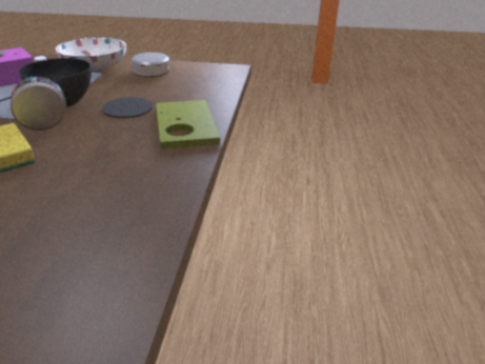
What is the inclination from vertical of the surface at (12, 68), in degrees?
0
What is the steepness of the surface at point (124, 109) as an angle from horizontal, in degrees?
0
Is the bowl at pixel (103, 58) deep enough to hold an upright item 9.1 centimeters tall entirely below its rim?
No
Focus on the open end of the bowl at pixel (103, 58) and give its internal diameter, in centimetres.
15.2
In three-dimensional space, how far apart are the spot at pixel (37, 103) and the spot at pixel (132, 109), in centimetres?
16.5
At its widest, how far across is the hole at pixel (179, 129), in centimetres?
4.7
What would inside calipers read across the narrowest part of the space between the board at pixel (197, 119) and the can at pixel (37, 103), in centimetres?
15.3
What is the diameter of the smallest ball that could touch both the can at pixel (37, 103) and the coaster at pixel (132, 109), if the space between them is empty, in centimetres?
7.0
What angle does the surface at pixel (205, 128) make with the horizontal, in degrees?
0
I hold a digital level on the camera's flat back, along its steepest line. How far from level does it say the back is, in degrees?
57
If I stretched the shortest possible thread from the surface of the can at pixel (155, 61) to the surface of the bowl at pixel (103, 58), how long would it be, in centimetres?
2.3
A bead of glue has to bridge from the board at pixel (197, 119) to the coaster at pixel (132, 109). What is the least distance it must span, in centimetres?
0.9
